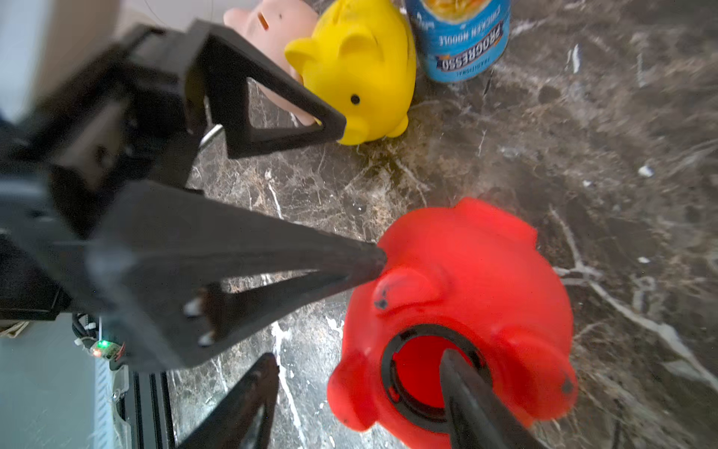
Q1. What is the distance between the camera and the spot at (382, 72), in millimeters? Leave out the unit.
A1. 192

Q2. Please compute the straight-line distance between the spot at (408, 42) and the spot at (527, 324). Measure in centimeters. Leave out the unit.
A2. 21.0

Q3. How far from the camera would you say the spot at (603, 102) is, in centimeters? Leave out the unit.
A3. 19.0

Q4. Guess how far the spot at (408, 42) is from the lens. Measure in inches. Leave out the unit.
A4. 8.2

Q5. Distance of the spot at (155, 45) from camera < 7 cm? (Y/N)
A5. N

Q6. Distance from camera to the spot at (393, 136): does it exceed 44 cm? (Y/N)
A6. N

